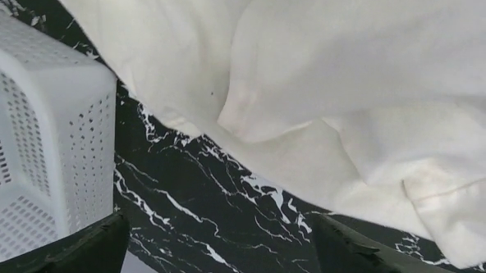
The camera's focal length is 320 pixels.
Should the TCP slide left or right to align with the cloth near x=244, y=47?
Answer:
Right.
How far must the end effector move forward until its tips are level with the cloth near x=244, y=47?
Answer:
12.2 cm or so.
